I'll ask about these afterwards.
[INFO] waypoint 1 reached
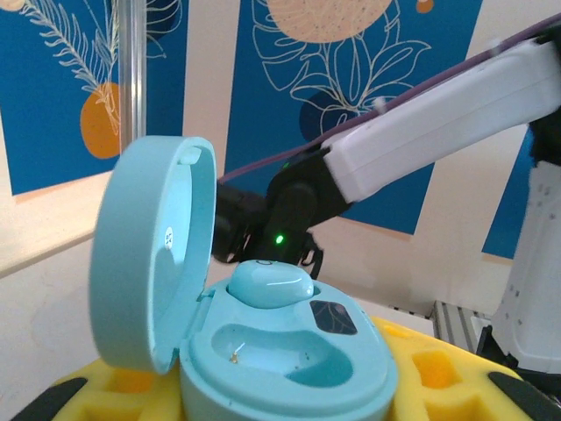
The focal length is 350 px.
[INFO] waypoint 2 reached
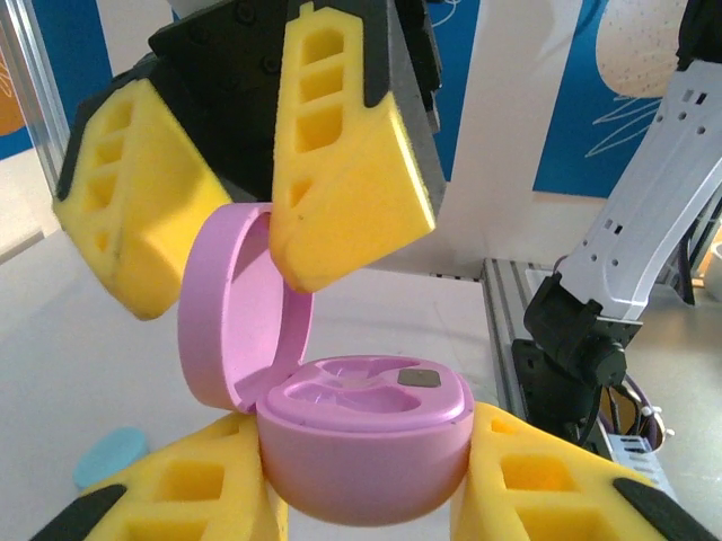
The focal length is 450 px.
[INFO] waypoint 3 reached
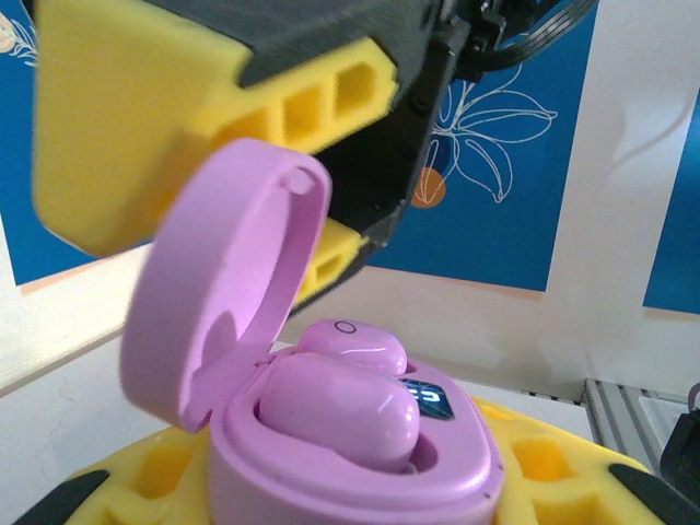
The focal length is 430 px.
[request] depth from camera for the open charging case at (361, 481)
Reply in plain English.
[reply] In this image, the depth of the open charging case at (361, 481) is roughly 5.1 cm.
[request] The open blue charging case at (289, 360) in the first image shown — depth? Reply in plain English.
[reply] The open blue charging case at (289, 360) in the first image shown appears at a camera distance of 6.8 cm.
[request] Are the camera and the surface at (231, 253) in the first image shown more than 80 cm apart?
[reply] No
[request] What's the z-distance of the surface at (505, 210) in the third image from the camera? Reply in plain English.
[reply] The picture puts the surface at (505, 210) in the third image at a depth of 60.7 cm.
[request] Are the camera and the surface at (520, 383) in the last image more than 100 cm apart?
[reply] No
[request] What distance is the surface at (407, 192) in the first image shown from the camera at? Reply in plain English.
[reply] The surface at (407, 192) in the first image shown sits 65.3 cm from the camera.
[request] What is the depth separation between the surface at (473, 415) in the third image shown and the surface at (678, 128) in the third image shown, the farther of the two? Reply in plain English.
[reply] How much farther the surface at (678, 128) in the third image shown is than the surface at (473, 415) in the third image shown from the camera: 44.5 cm.
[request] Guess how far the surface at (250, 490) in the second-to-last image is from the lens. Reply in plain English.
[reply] The surface at (250, 490) in the second-to-last image is at a depth of 6.1 cm.
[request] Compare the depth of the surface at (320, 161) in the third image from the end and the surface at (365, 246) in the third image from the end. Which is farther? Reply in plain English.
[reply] Between the surface at (320, 161) in the third image from the end and the surface at (365, 246) in the third image from the end, the one lying at greater depth is the surface at (365, 246) in the third image from the end.
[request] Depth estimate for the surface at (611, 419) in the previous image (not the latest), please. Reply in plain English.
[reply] The depth at the surface at (611, 419) in the previous image (not the latest) is 46.2 cm.
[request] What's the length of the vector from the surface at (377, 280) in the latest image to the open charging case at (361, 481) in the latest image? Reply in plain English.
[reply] A string stretched from the surface at (377, 280) in the latest image to the open charging case at (361, 481) in the latest image would measure 65.2 cm.
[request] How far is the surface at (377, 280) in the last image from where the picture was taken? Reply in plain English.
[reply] The estimated depth of the surface at (377, 280) in the last image from the camera is 70.2 cm.
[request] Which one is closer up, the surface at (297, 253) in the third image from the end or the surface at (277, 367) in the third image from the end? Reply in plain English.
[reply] In the depth comparison of the surface at (297, 253) in the third image from the end and the surface at (277, 367) in the third image from the end, the closer one is the surface at (277, 367) in the third image from the end.
